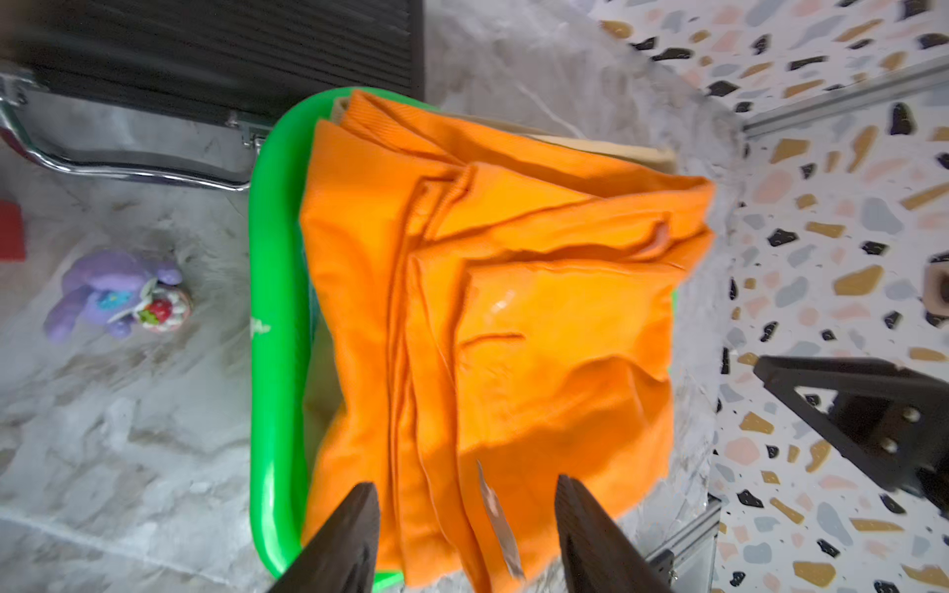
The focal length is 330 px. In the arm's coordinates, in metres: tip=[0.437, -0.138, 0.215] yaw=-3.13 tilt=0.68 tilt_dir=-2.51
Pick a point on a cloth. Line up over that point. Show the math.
Cloth: pixel (502, 254)
Where the gripper would land: (379, 399)
Gap right in the picture ≈ 0.067 m
Gap up in the picture ≈ 0.066 m
Picture right, in the arm's axes = (cos(yaw), sin(yaw)) = (cos(-3.13), sin(-3.13)) = (-1.000, -0.012)
Picture up, in the arm's axes = (-sin(yaw), cos(yaw)) = (0.012, -1.000)
Move = gap right · picture right + gap up · picture up = 0.067 · (-1.000, -0.012) + 0.066 · (0.012, -1.000) = (-0.066, -0.067) m
Target = tip + move = (0.437, -0.138) + (-0.066, -0.067) = (0.371, -0.205) m
Length of the move = √((-0.066)² + (-0.067)²) = 0.094 m
Already lined up (within 0.02 m)? 0.094 ≥ 0.02, so no
